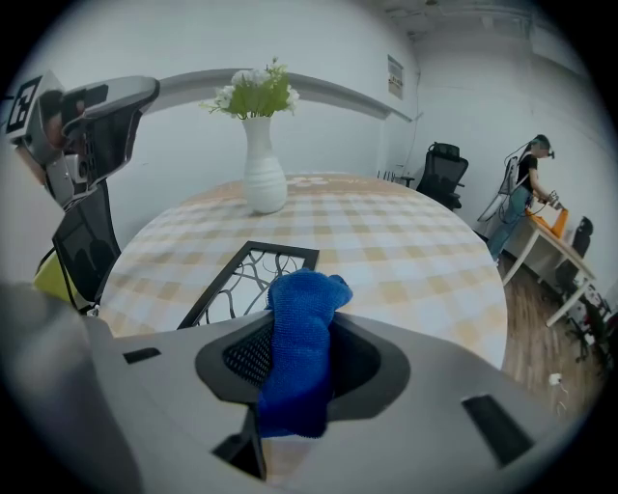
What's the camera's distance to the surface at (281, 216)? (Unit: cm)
30.8 centimetres
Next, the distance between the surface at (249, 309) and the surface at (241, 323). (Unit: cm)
6.1 centimetres
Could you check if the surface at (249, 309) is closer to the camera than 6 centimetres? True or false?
false
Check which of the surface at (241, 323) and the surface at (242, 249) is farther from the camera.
the surface at (242, 249)
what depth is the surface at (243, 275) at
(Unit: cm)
16.7 centimetres
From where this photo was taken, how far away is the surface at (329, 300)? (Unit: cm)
9.2 centimetres
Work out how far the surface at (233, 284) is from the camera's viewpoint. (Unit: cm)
15.6 centimetres
